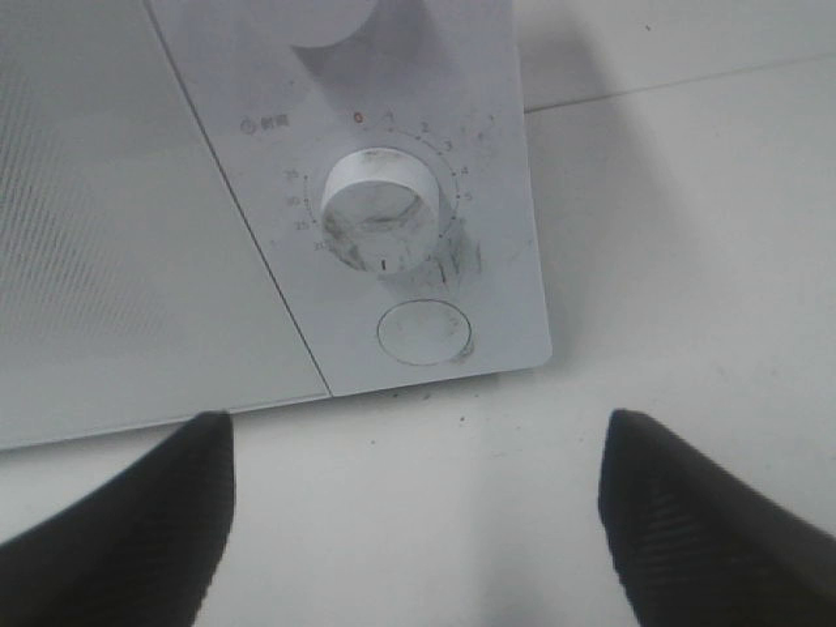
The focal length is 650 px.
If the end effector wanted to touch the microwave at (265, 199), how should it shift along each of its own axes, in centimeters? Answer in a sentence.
Relative to the jaws and in their own frame, the microwave is 4.6 cm left, 2.4 cm up and 10.4 cm forward.

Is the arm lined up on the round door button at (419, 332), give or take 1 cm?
No.

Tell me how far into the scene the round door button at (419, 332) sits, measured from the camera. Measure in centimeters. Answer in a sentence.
Looking through the camera, the round door button at (419, 332) is about 24.6 cm away.

